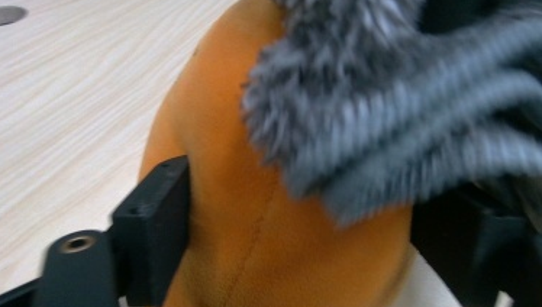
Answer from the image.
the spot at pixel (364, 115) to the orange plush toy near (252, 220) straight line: 3.8 cm
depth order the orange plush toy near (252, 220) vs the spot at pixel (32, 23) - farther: The spot at pixel (32, 23)
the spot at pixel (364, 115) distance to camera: 7.6 cm
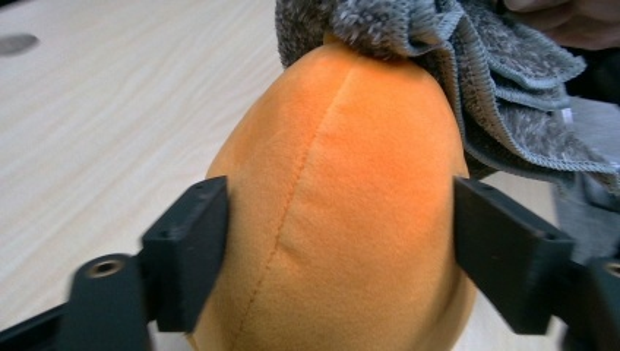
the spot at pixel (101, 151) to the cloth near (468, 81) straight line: 24.3 cm
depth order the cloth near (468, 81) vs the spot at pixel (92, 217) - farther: The spot at pixel (92, 217)
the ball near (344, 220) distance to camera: 7.6 cm
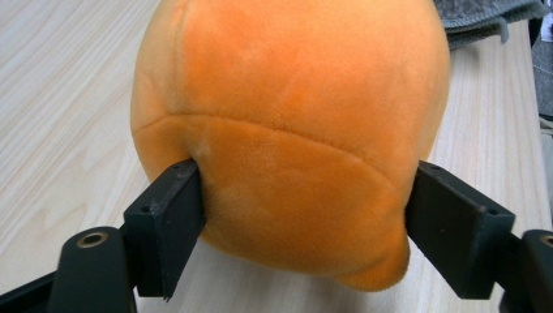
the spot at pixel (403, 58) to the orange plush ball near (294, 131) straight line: 3.2 cm
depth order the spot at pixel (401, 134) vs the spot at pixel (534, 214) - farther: The spot at pixel (534, 214)
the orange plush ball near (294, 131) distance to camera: 6.9 cm
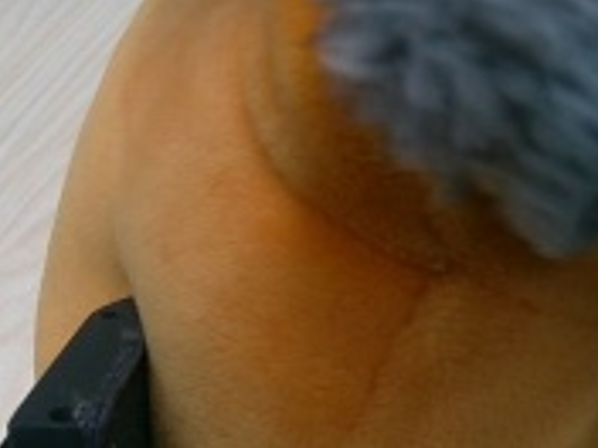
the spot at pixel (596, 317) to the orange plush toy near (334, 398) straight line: 2.8 cm
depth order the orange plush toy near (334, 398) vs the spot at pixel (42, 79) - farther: The spot at pixel (42, 79)
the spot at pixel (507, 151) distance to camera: 6.5 cm
